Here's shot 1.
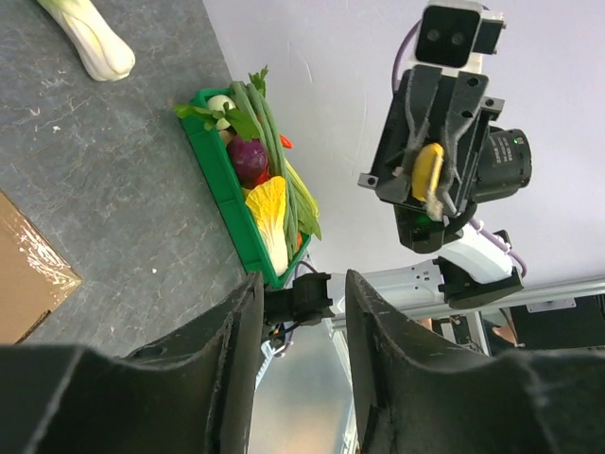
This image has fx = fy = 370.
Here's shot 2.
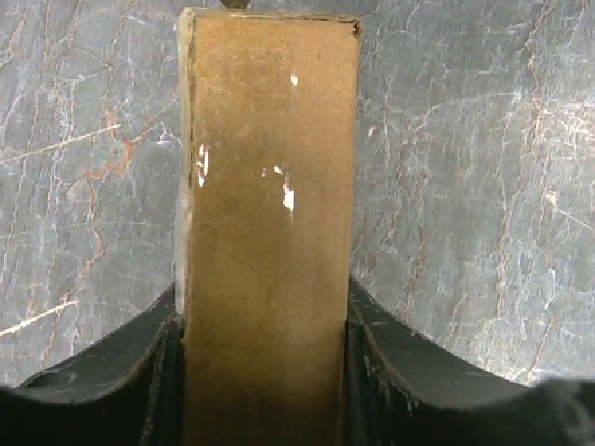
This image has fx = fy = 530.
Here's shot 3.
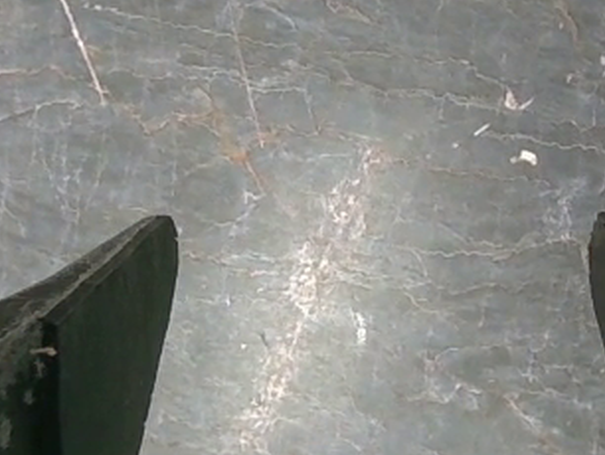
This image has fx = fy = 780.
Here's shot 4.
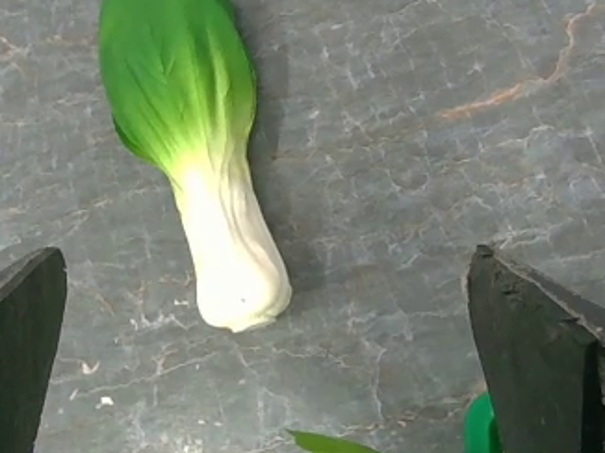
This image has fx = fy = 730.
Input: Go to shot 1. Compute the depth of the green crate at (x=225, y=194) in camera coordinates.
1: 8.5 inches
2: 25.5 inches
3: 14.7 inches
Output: 2
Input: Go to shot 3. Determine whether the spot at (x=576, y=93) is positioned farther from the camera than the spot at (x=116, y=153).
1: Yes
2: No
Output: 2
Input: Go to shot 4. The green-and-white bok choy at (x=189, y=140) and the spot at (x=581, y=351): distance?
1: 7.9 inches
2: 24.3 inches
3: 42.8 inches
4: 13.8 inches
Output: 4
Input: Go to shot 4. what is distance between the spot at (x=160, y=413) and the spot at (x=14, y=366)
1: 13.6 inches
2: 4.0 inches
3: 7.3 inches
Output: 1
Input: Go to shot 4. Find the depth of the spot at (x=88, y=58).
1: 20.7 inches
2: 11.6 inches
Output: 1
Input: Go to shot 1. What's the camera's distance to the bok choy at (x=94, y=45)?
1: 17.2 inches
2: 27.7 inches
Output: 1
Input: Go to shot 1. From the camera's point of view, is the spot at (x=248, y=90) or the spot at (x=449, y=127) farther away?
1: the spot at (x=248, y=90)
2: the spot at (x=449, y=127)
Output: 1
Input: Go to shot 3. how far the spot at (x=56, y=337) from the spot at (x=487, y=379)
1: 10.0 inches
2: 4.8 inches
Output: 1
